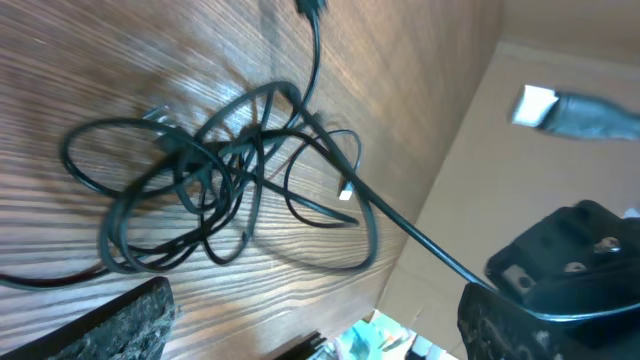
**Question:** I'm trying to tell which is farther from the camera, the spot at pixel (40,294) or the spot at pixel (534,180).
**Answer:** the spot at pixel (534,180)

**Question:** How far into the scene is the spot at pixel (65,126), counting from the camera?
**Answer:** 0.136m

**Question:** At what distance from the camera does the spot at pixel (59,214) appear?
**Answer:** 0.147m

